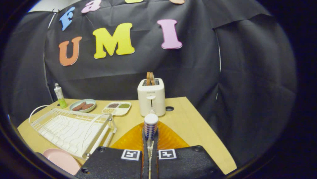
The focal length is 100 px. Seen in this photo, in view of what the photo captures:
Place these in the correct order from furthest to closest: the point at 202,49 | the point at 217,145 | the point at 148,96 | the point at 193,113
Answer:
the point at 202,49 > the point at 193,113 > the point at 148,96 > the point at 217,145

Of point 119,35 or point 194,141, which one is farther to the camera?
point 119,35

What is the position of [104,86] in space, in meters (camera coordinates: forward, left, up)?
(0.704, 0.420, 0.022)

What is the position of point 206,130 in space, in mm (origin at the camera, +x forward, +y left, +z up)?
(341, -199, -196)

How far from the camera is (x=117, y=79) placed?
27.83 inches

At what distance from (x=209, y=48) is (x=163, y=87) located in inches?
23.31

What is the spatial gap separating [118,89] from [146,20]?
684 millimetres

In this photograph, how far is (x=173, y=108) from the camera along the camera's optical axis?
1.859 feet

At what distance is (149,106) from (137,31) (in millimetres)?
624

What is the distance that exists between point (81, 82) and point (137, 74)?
501 mm

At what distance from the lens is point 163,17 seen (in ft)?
1.985

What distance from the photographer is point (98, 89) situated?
70.3 cm

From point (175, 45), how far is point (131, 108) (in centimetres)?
60.7

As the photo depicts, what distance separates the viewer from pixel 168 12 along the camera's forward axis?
0.588 meters

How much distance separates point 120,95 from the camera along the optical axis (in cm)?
74.0

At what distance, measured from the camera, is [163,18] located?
60.9 centimetres

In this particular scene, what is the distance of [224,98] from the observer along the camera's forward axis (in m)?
0.706

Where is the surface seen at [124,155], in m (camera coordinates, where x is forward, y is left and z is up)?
(0.060, 0.026, -0.062)

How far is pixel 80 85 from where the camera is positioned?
669mm

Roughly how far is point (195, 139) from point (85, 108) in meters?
0.625

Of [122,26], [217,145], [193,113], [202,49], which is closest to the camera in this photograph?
[217,145]

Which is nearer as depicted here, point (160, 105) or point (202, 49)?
point (160, 105)

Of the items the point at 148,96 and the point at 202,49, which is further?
the point at 202,49
